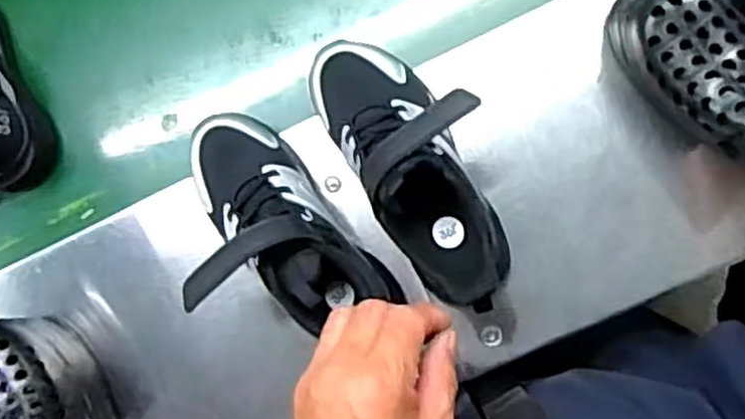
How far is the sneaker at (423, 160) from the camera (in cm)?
52.4
